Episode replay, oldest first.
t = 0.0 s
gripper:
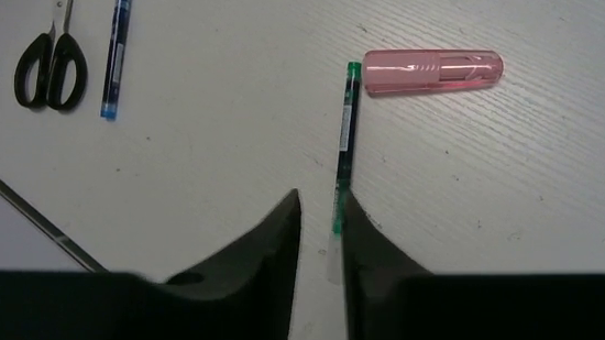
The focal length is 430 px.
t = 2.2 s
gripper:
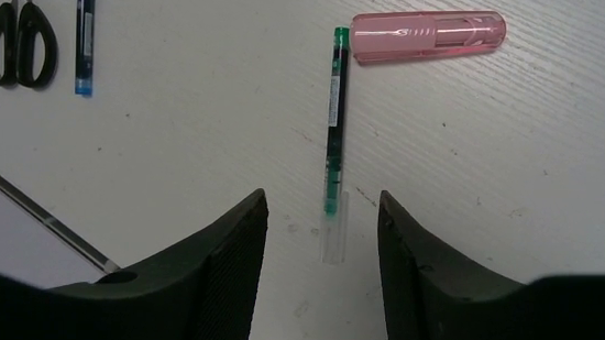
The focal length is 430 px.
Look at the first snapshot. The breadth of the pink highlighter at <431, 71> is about 2.6 centimeters.
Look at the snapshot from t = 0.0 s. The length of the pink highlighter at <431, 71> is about 8.5 centimeters.
